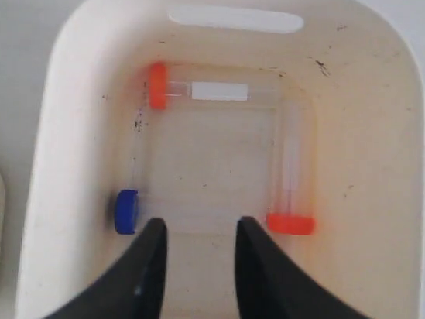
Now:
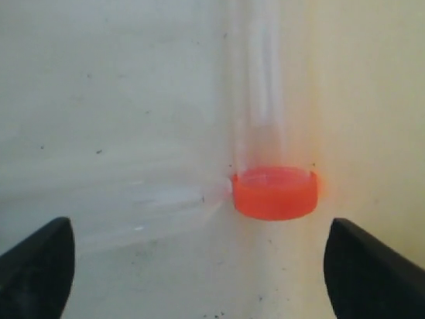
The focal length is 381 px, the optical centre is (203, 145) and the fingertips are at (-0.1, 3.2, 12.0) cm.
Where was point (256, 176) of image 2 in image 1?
[279, 212]
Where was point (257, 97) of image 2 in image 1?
[285, 175]
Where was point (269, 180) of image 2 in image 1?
[286, 214]
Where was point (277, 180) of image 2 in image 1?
[290, 215]
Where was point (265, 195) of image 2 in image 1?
[280, 219]
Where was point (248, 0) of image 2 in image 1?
[285, 128]
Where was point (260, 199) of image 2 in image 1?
[278, 221]
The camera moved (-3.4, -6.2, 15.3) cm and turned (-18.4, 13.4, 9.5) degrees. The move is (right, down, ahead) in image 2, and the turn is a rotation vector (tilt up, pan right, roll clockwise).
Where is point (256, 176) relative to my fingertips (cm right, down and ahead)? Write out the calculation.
Same point in image 1: (279, 212)
Lens distortion: small
Without the rotation = (279, 212) rotated by (18.4, -13.4, -9.5) degrees = (188, 83)
Shift in y = 83 - 176 = -93 px
Pixels from centre = 83 - 145 = -62 px
Depth = (focal length * move down - pixels from centre * move ahead) / shift = (381 * (-6.2) - (-62) * 15.3) / (-93) = (-2362.2 - (-948.6)) / (-93) = -1413.6 / (-93) = 15.2 cm
Right of the camera = (x - centre x) * depth / focal length = (256 - 203) * 15.2 / 381 = 2.1 cm
Down from the camera = (y - centre y) * depth / focal length = (176 - 145) * 15.2 / 381 = 1.2 cm
Offset = (right, down, depth) - fingertips = (2.1, 1.2, 15.2) - (-0.1, 3.2, 12.0) = (2.2, -2.0, 3.2) cm
Between the fingers? no
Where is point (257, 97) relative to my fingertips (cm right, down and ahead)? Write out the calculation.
Same point in image 1: (285, 175)
Lens distortion: small
Without the rotation = (285, 175) rotated by (18.4, -13.4, -9.5) degrees = (189, 45)
Shift in x = 189 - 257 = -68 px
Pixels from centre = 189 - 203 = -14 px
Depth = (focal length * move right - pixels from centre * move ahead) / shift = (381 * (-3.4) - (-14) * 15.3) / (-68) = (-1295.4 - (-214.2)) / (-68) = -1081.2 / (-68) = 15.9 cm
Right of the camera = (x - centre x) * depth / focal length = (257 - 203) * 15.9 / 381 = 2.3 cm
Down from the camera = (y - centre y) * depth / focal length = (97 - 145) * 15.9 / 381 = -2.0 cm
Offset = (right, down, depth) - fingertips = (2.3, -2.0, 15.9) - (-0.1, 3.2, 12.0) = (2.4, -5.2, 3.9) cm
Between the fingers? no
